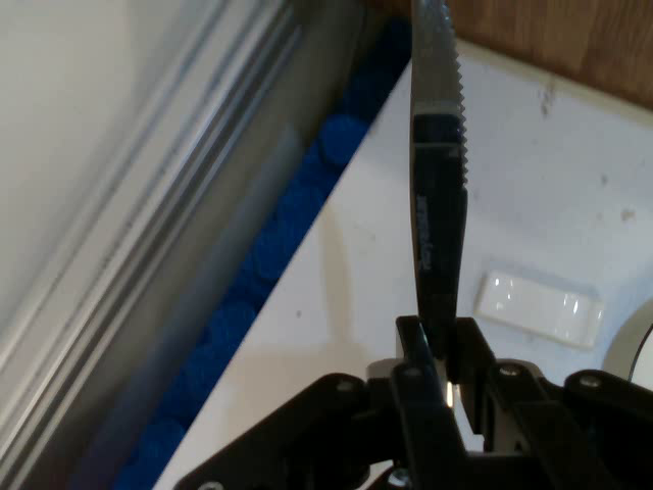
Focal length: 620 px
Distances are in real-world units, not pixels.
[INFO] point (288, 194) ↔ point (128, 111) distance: 0.218 meters
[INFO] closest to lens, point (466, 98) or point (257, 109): point (466, 98)
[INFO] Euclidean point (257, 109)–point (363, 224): 0.172 meters
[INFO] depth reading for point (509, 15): 0.406 meters
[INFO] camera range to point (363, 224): 0.455 meters
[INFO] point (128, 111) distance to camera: 0.520 meters
